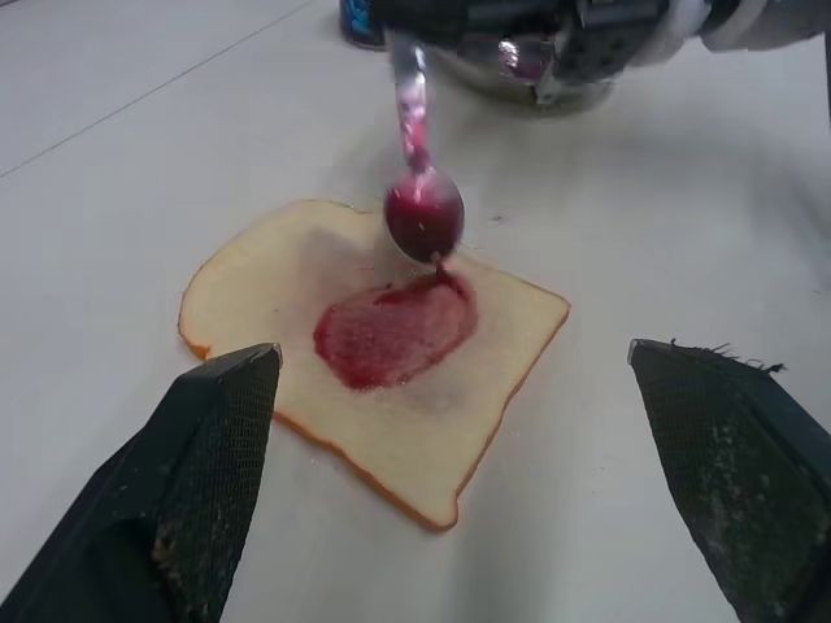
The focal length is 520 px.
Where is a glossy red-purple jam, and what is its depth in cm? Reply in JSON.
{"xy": [392, 332], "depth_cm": 19.4}
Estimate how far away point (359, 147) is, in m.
0.283
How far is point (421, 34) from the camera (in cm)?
16.7
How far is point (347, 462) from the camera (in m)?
0.166
